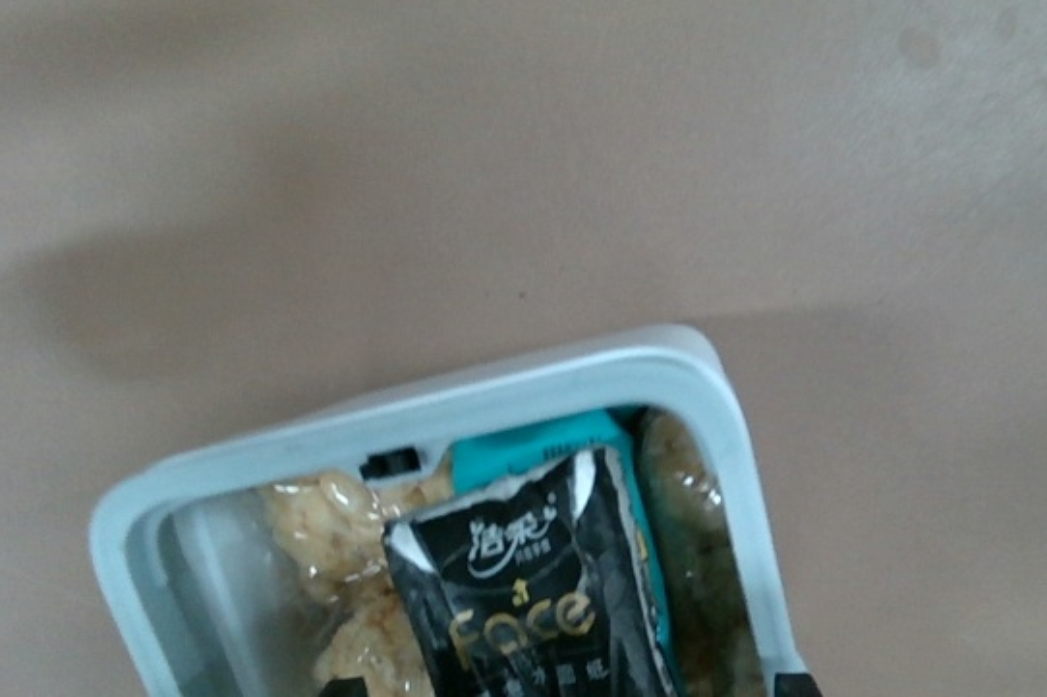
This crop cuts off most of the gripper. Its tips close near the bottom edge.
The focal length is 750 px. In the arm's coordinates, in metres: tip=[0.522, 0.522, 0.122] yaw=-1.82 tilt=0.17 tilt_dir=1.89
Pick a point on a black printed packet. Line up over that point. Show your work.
Black printed packet: pixel (551, 651)
Spot straight below the gripper: (573, 693)
Offset right in the picture ≈ -0.003 m
Offset up in the picture ≈ 0.015 m
Picture right, in the arm's axes = (cos(yaw), sin(yaw)) = (cos(-1.82), sin(-1.82)) = (-0.247, -0.969)
Picture up, in the arm's axes = (-sin(yaw), cos(yaw)) = (0.969, -0.247)
Move = offset right × picture right + offset up × picture up = -0.003 × (-0.247, -0.969) + 0.015 × (0.969, -0.247) = (0.015, -0.001) m
New position = tip + move = (0.522, 0.522) + (0.015, -0.001) = (0.537, 0.521) m
Length of the move = √(0.015² + (-0.001)²) = 0.015 m
Lined up already (within 0.02 m)? 0.015 < 0.02, so yes
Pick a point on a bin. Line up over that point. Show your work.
Bin: pixel (134, 535)
Spot straight below the gripper: (573, 693)
Offset right in the picture ≈ -0.103 m
Offset up in the picture ≈ 0.032 m
Picture right, in the arm's axes = (cos(yaw), sin(yaw)) = (cos(-1.82), sin(-1.82)) = (-0.247, -0.969)
Picture up, in the arm's axes = (-sin(yaw), cos(yaw)) = (0.969, -0.247)
Move = offset right × picture right + offset up × picture up = -0.103 × (-0.247, -0.969) + 0.032 × (0.969, -0.247) = (0.056, 0.092) m
New position = tip + move = (0.522, 0.522) + (0.056, 0.092) = (0.578, 0.614) m
Length of the move = √(0.056² + 0.092²) = 0.108 m
Lined up already (within 0.02 m)? 0.108 ≥ 0.02, so no
